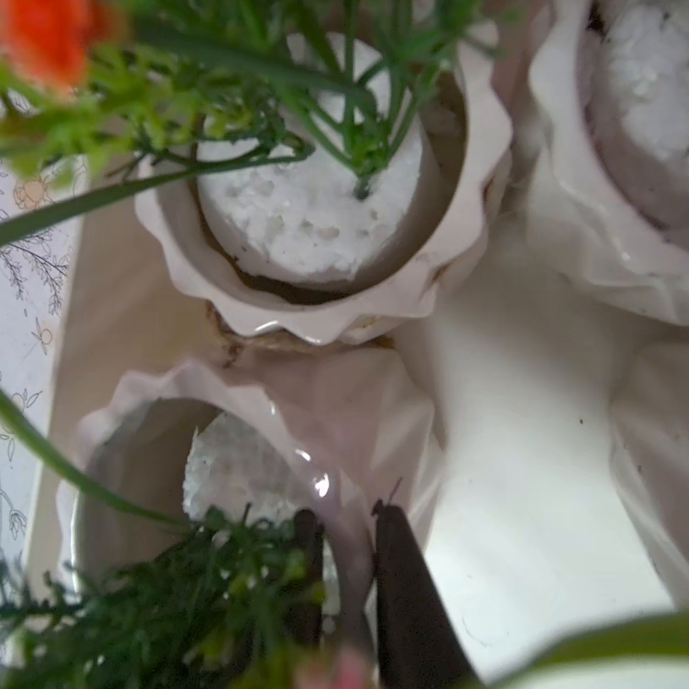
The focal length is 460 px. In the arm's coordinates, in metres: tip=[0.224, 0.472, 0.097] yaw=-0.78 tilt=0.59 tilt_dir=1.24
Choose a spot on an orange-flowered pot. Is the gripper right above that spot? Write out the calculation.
Orange-flowered pot: pixel (313, 194)
Where the gripper would land: (347, 539)
Error right in the image ~ -0.010 m
Error up in the image ~ 0.069 m
Image right, in the arm's axes = (cos(yaw), sin(yaw)) = (cos(-0.78), sin(-0.78)) = (0.711, -0.703)
Image up, in the arm's axes = (-sin(yaw), cos(yaw)) = (0.703, 0.711)
Move = error right * image right + error up * image up = -0.010 * (0.711, -0.703) + 0.069 * (0.703, 0.711) = (0.041, 0.056) m
Target = tip + move = (0.224, 0.472) + (0.041, 0.056) = (0.265, 0.528) m
Length of the move = sqrt(0.041**2 + 0.056**2) = 0.069 m
Lined up (within 0.02 m)? 0.069 >= 0.02, so no
